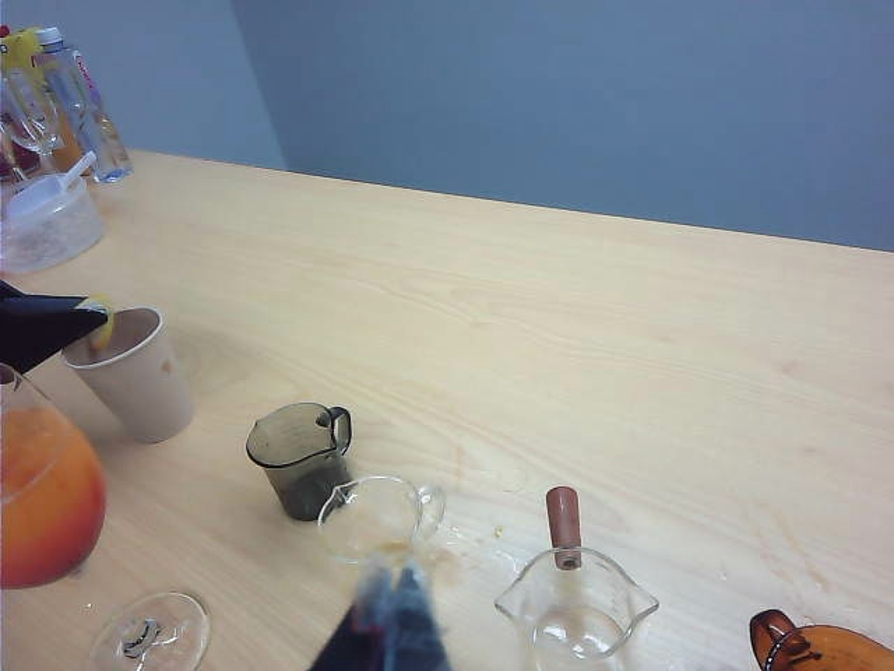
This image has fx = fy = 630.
Suppose the brown handle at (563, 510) stays put and the smoky grey handled measuring cup at (299, 443) is blown toward it. Would the smoky grey handled measuring cup at (299, 443) drift to the right in the photo?
Yes

Suppose a caption reads 'the smoky grey handled measuring cup at (299, 443) appears on the right side of the brown handle'. Is the caption in error?
Yes

Which of the brown handle or the plain white tapered paper cup at (134, 376) leaves more empty space between itself and the bottom of the image?
The plain white tapered paper cup

If you swept your eyes up from the bottom edge of the picture, which of the plain white tapered paper cup at (134, 376) or the brown handle would you come to first?
The brown handle

